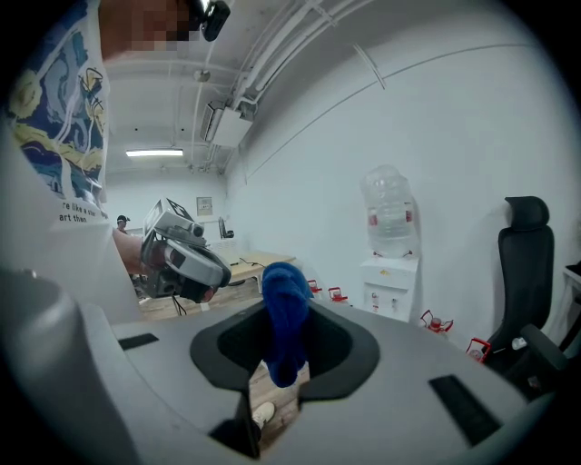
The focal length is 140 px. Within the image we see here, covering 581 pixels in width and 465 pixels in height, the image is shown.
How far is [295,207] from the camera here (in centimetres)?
156.4

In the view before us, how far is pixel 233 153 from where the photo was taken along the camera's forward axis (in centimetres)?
308.8

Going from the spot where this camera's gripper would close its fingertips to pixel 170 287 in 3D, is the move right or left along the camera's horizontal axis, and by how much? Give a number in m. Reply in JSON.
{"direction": "left", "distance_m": 0.179}

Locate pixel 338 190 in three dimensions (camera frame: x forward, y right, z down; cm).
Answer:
(112.1, 40.7, -34.4)

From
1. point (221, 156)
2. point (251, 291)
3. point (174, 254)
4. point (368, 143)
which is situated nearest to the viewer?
point (174, 254)

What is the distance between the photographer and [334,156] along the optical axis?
3.630ft

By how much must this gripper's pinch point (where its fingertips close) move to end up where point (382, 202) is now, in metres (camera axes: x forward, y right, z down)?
(0.532, 0.491, -0.202)

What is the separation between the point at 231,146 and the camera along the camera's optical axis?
2.518 m

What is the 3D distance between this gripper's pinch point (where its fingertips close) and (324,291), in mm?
1248

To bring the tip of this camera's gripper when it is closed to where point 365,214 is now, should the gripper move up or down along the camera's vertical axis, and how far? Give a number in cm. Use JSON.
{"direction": "up", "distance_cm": 17.0}

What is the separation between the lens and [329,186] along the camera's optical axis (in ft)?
3.875

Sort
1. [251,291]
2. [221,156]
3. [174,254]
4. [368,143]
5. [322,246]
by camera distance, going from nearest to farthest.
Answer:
1. [174,254]
2. [368,143]
3. [322,246]
4. [251,291]
5. [221,156]

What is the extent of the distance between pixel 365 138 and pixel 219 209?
13.512ft

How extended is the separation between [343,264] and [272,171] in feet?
5.084

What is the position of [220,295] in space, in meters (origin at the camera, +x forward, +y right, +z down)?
(2.100, -1.227, 1.136)

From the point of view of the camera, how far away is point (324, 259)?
4.239 feet

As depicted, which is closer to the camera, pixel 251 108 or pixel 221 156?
pixel 251 108

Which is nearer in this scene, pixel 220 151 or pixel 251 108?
pixel 251 108

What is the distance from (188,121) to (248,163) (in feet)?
5.221

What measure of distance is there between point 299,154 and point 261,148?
100.6 centimetres

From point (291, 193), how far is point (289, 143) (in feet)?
2.176

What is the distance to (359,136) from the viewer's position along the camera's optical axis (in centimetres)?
90.1

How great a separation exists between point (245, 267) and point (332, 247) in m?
0.833

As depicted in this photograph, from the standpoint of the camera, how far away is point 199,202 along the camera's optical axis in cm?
351.8

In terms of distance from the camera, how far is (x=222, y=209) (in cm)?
398.3

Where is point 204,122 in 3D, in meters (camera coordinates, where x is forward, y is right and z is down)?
(1.721, -1.444, -1.814)
